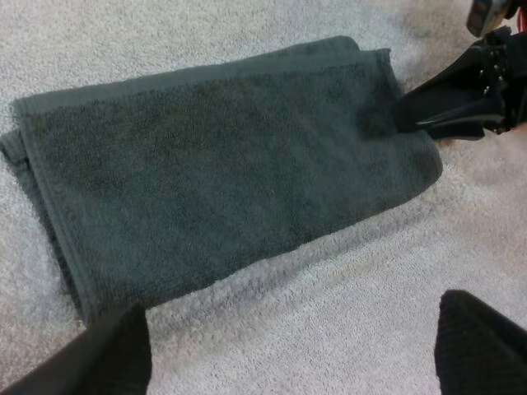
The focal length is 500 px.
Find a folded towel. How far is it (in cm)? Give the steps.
Position in the image: (215, 156)
Opposite edges: (188, 68), (260, 259)
Size in pixels = sqrt((260 - 188)**2 + (259 - 68)**2) = 204 px
True size ~ 14.0 cm
Distance from the camera = focal length * true size / size in pixels = 500 * 14.0 / 204 = 34.3 cm
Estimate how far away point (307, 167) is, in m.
0.36
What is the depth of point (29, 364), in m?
0.26
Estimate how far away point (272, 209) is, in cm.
33.9
